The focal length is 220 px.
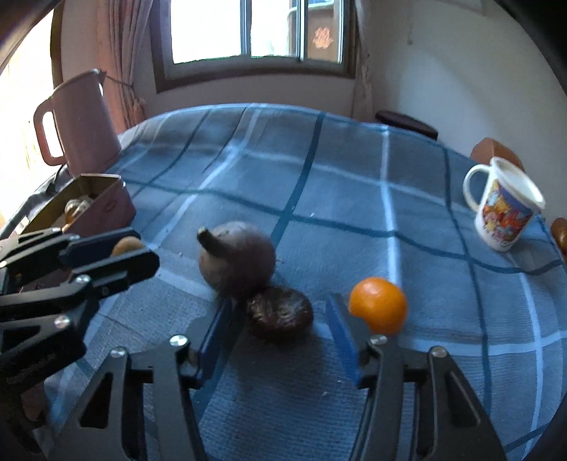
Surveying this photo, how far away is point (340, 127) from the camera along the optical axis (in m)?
0.281

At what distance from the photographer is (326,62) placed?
1.427 meters

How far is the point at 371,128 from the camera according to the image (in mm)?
272

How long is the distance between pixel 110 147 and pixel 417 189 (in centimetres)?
56.3

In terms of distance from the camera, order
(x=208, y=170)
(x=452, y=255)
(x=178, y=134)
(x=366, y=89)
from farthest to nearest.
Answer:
(x=366, y=89) → (x=178, y=134) → (x=208, y=170) → (x=452, y=255)

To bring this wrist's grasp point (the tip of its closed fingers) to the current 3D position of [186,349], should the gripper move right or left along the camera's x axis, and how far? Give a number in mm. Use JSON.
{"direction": "left", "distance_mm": 36}

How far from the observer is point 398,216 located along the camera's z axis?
204 mm

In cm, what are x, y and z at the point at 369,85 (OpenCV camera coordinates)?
(96.3, -163.9, 166.3)

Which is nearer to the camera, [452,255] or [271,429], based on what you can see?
[271,429]

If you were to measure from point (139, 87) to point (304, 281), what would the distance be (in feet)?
3.985

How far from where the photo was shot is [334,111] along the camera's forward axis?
5.875 ft

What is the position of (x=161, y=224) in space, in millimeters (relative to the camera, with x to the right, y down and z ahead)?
(-118, -19, 198)

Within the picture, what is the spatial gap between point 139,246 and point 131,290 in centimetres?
6.0

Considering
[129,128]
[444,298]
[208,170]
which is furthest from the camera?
[129,128]

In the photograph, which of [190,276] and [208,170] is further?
[208,170]

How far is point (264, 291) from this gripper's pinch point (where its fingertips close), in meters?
0.012

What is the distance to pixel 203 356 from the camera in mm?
69

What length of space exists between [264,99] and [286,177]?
1377mm

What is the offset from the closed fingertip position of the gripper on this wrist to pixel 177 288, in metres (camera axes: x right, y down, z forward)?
(-0.075, -0.003, 0.018)

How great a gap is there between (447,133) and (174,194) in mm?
2448

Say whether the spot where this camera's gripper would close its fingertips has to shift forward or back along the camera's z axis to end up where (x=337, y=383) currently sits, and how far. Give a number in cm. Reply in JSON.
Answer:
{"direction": "back", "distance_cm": 2.6}

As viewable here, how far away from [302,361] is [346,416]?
44 millimetres

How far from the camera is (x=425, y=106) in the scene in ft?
4.891

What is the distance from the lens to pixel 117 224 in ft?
0.623

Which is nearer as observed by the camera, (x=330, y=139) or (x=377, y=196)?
(x=377, y=196)

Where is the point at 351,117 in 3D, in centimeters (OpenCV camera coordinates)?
(81.7, -136.5, 198.7)

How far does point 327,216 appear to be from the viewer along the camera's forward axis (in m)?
0.207
